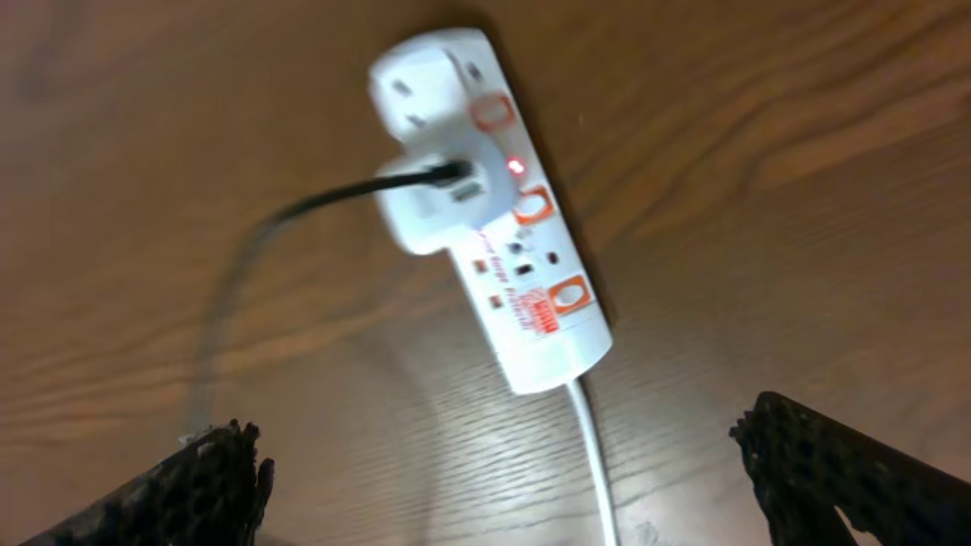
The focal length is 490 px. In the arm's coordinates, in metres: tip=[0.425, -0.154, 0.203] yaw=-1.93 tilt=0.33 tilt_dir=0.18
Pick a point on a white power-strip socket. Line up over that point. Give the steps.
White power-strip socket: pixel (440, 84)
Going straight down, the gripper lands at: (541, 284)
Gap right in the picture ≈ -0.055 m
Gap up in the picture ≈ 0.111 m
Picture right, in the arm's axes = (cos(yaw), sin(yaw)) = (cos(-1.93), sin(-1.93)) = (-0.352, -0.936)
Picture up, in the arm's axes = (-sin(yaw), cos(yaw)) = (0.936, -0.352)
Move = gap right * picture right + gap up * picture up = -0.055 * (-0.352, -0.936) + 0.111 * (0.936, -0.352) = (0.123, 0.012) m
Target = tip + move = (0.425, -0.154) + (0.123, 0.012) = (0.548, -0.142) m
Length of the move = sqrt(0.123^2 + 0.012^2) = 0.124 m
Lined up before the move (within 0.02 m)? 0.124 >= 0.02, so no
